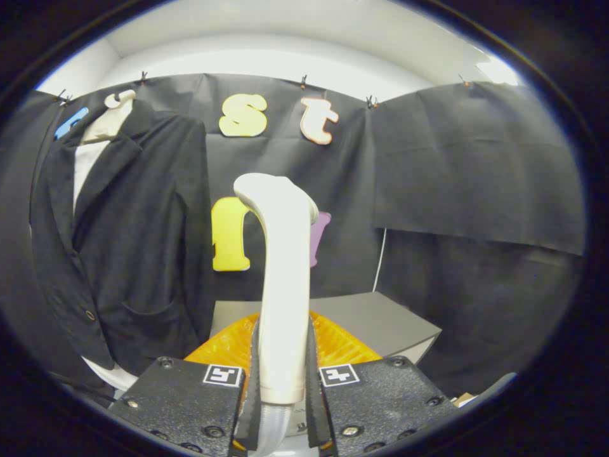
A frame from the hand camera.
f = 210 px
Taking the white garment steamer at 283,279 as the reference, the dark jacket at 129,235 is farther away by 9.8 centimetres.
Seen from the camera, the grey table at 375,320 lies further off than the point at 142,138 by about 24.5 centimetres.
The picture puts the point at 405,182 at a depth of 77.0 centimetres.
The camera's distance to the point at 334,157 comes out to 86.3 centimetres.
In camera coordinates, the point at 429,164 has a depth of 65.5 centimetres.
